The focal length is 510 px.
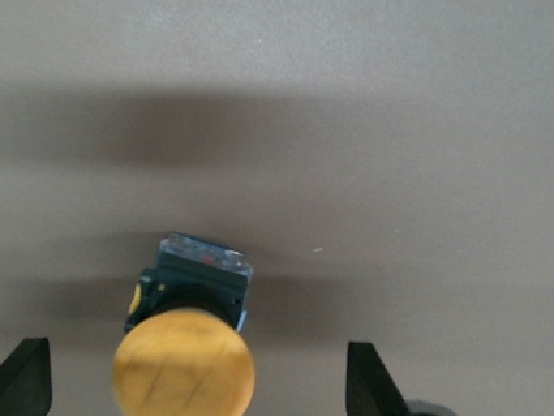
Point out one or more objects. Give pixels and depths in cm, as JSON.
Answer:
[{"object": "yellow button", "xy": [185, 365], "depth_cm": 13.4}]

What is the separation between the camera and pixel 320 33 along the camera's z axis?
19.3 cm

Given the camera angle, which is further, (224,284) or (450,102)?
(450,102)

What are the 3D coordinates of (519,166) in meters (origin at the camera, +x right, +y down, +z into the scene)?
(0.100, -0.018, 0.215)

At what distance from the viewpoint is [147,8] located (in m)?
0.184

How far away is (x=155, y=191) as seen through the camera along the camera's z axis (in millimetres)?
201

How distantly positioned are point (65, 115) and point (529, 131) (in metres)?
0.187

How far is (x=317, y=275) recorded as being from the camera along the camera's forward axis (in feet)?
0.712

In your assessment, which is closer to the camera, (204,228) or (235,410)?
(235,410)

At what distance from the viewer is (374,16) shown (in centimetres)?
19.4

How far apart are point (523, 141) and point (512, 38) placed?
1.65 inches

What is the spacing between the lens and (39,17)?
18.0 cm

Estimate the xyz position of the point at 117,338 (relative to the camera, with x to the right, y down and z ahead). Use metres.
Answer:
(-0.068, 0.056, 0.214)

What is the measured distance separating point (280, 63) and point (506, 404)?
0.183 metres

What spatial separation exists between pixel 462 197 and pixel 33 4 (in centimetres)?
18.7

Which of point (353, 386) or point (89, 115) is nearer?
point (353, 386)

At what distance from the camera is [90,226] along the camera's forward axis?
0.202 meters

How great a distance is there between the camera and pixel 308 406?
0.232 m
